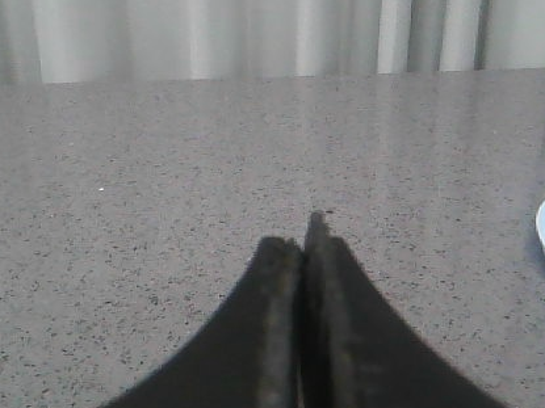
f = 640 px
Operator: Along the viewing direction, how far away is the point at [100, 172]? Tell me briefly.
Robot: 0.569 m.
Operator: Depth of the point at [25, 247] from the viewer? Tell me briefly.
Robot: Approximately 0.468 m.
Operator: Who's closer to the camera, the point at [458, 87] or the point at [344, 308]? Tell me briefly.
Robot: It looks like the point at [344, 308] is nearer.
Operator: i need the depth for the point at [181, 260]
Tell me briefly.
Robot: It's roughly 0.450 m from the lens.
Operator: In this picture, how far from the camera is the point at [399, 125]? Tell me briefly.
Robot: Roughly 0.657 m.
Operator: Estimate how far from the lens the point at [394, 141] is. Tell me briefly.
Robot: Looks like 0.620 m.
